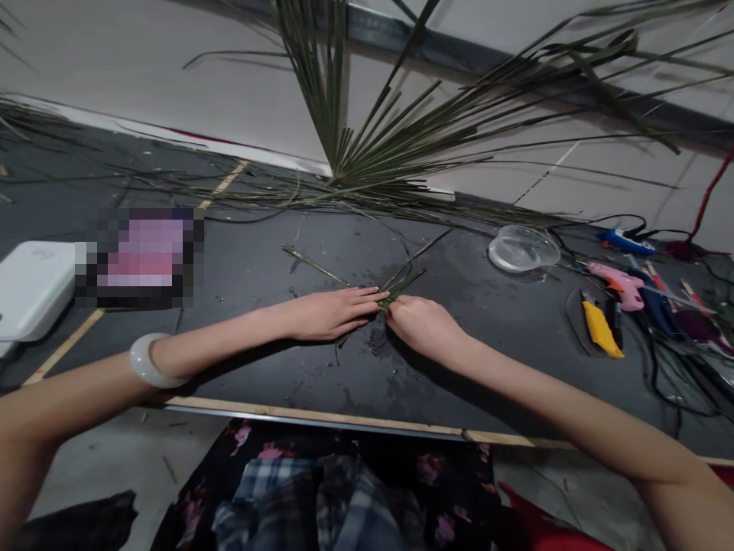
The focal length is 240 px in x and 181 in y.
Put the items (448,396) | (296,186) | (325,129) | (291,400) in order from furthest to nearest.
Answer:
(296,186), (325,129), (448,396), (291,400)

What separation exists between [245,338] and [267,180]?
406 millimetres

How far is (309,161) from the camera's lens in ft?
1.73

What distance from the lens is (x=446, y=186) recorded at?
0.58m

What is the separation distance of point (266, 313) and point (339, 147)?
395 millimetres

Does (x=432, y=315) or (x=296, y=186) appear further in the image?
(x=296, y=186)

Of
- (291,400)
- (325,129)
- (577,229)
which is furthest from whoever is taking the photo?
(577,229)

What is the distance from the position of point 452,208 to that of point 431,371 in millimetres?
430

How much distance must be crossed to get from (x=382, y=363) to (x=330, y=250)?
230 mm

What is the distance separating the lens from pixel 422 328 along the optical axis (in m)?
0.25

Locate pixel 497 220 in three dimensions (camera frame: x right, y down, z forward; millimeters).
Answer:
(285, -159, 541)

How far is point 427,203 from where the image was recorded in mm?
517

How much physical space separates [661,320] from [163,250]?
842 millimetres

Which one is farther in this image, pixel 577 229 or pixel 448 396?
pixel 577 229

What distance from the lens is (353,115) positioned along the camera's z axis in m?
0.46

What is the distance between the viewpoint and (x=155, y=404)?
0.746 ft

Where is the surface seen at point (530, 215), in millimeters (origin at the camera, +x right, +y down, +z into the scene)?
(369, -179, 562)

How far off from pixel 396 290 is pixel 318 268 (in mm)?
124

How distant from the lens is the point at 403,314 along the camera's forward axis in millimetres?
255

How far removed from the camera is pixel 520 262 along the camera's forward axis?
45.5cm

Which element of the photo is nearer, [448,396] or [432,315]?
[432,315]

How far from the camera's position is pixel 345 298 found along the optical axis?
30.3 cm

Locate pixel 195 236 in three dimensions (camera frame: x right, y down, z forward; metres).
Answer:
(-0.248, -0.073, 0.344)
